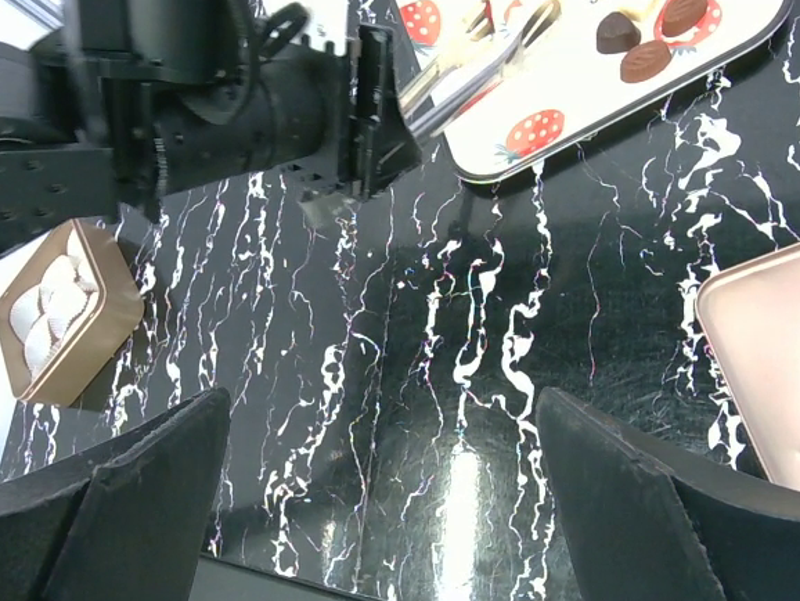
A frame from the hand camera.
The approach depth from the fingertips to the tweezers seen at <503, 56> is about 12.3 inches.
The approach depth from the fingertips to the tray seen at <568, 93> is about 13.9 inches.
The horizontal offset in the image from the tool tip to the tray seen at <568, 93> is 6.0 inches right.
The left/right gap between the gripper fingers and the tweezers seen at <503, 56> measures 3.3 inches right.
